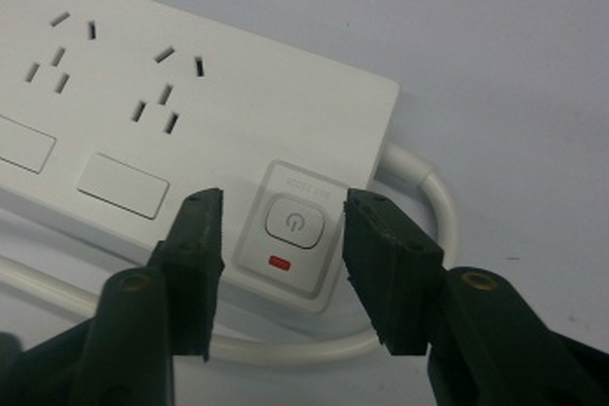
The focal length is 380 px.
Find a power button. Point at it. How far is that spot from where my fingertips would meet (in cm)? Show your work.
Where the fingertips would meet: at (280, 218), depth ≈ 11.2 cm
Power button: at (295, 222), depth ≈ 12.0 cm
Forward = object depth − fingertip depth = 12.0 − 11.2 = 0.8 cm
Right of the fingertips ≈ 0.5 cm
Down from the fingertips ≈ 0.2 cm
Total distance = √(forward² + right² + down²) = √(0.8² + 0.5² + 0.2²) = 1.0 cm
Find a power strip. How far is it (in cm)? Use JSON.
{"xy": [81, 101], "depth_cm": 13.4}
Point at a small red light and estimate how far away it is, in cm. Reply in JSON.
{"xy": [278, 262], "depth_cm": 11.8}
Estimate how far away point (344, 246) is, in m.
0.117
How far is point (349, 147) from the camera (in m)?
0.126
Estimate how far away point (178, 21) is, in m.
0.139
